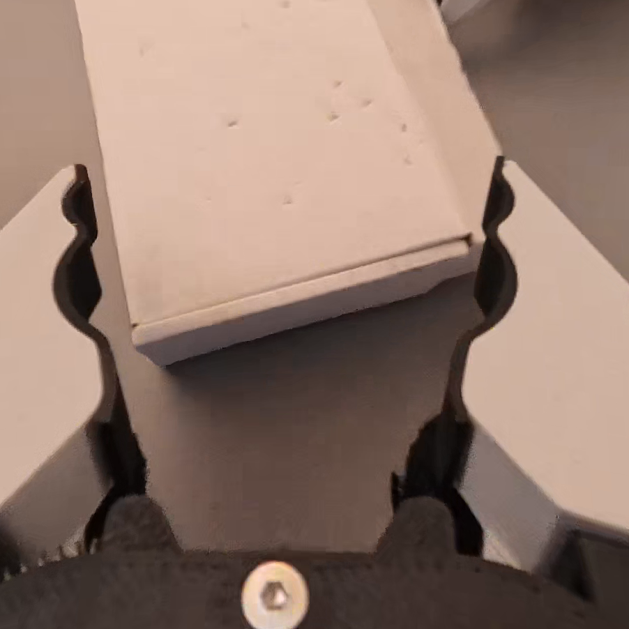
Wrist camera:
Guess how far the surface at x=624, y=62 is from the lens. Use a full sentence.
The distance from the camera to the surface at x=624, y=62 is 10.3 in.
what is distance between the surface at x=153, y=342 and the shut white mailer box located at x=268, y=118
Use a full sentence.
Measured in 3D, the distance from the surface at x=153, y=342 to the shut white mailer box located at x=268, y=118 is 3.1 in.
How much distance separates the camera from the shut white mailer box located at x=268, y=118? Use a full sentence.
The camera sees the shut white mailer box located at x=268, y=118 at a depth of 6.9 in.
